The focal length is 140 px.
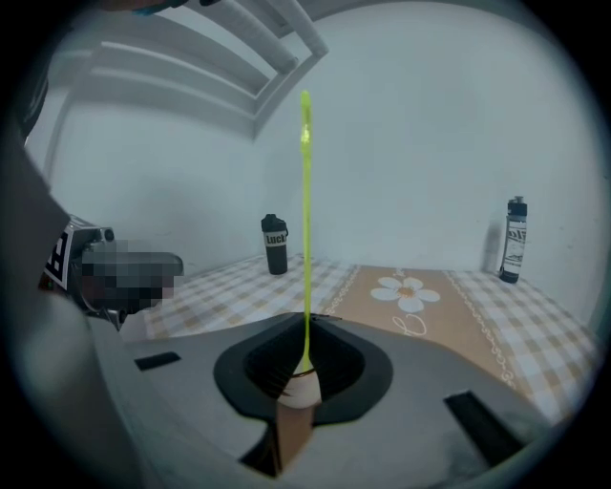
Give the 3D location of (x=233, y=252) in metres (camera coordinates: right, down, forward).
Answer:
(-0.370, 0.051, 0.678)

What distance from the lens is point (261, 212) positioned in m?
0.79

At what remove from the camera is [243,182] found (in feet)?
2.34

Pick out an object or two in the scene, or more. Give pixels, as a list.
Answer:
- thin yellow-green star stick (306, 221)
- cup (302, 390)
- blue-labelled bottle (514, 241)

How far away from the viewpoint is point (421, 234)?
1.409ft

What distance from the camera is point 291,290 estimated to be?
1.278 ft

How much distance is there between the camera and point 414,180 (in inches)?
16.13

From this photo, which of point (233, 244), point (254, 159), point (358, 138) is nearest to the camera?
point (358, 138)

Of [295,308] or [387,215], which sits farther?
[387,215]

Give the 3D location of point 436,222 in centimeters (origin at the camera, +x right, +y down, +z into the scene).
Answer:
(44.7, -7.1, 39.6)

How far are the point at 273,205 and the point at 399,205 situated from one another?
58.4 centimetres

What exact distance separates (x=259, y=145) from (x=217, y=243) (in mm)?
596

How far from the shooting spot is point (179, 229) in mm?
467

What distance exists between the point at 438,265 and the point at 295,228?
0.62m

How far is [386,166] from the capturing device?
449 mm

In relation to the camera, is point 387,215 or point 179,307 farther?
point 387,215

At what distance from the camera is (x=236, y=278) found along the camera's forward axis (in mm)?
482

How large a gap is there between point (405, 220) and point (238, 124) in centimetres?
96.3
